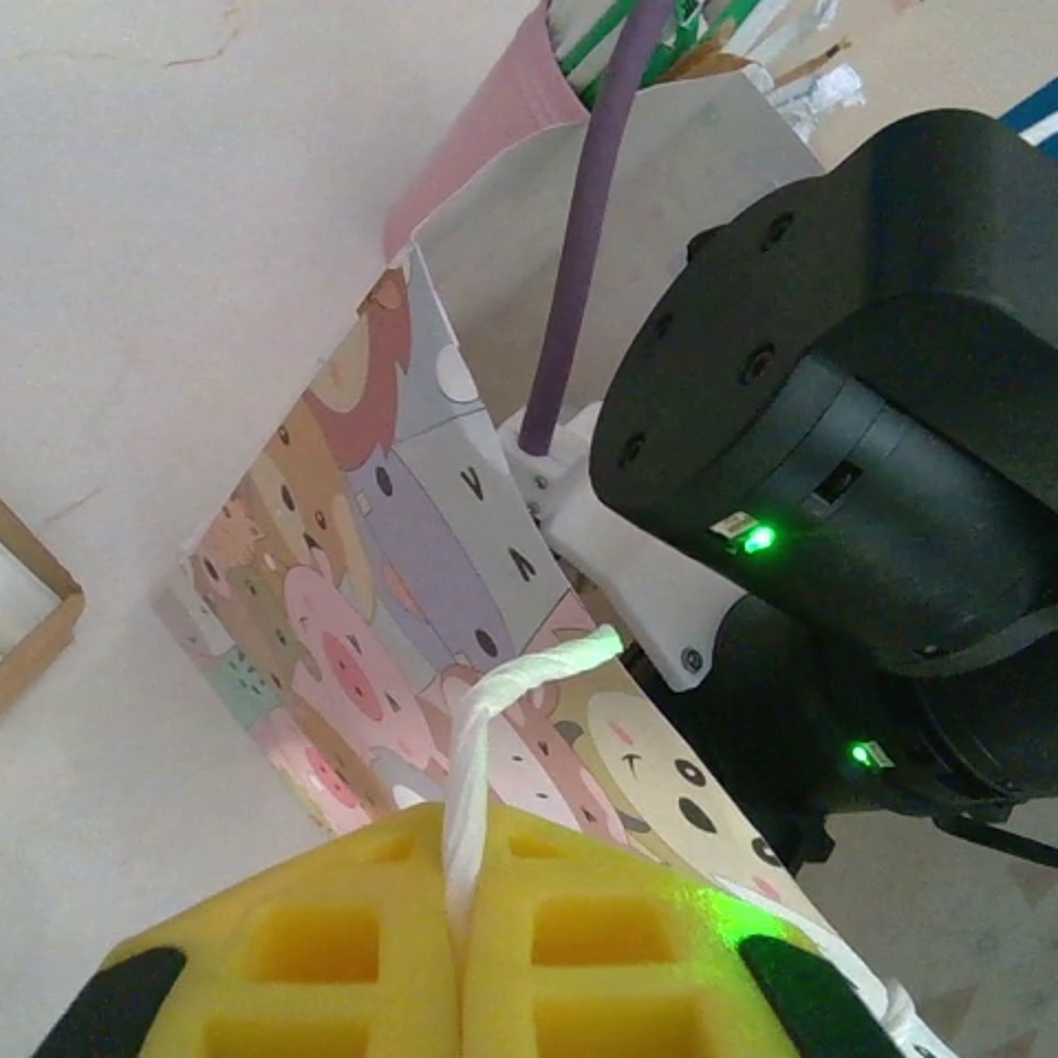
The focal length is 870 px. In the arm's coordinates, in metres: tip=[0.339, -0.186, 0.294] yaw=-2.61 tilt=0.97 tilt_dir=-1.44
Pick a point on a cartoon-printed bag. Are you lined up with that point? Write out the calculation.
Cartoon-printed bag: pixel (369, 594)
Going straight down, the gripper lands at: (92, 889)
Offset right in the picture ≈ 0.028 m
Offset up in the picture ≈ 0.062 m
Picture right, in the arm's axes = (cos(yaw), sin(yaw)) = (cos(-2.61), sin(-2.61)) = (-0.862, -0.507)
Picture up, in the arm's axes = (-sin(yaw), cos(yaw)) = (0.507, -0.862)
Move = offset right × picture right + offset up × picture up = 0.028 × (-0.862, -0.507) + 0.062 × (0.507, -0.862) = (0.007, -0.068) m
Goal = tip + move = (0.339, -0.186) + (0.007, -0.068) = (0.346, -0.254) m
Distance to move = √(0.007² + (-0.068)²) = 0.068 m
Lined up (within 0.02 m)? 0.068 ≥ 0.02, so no
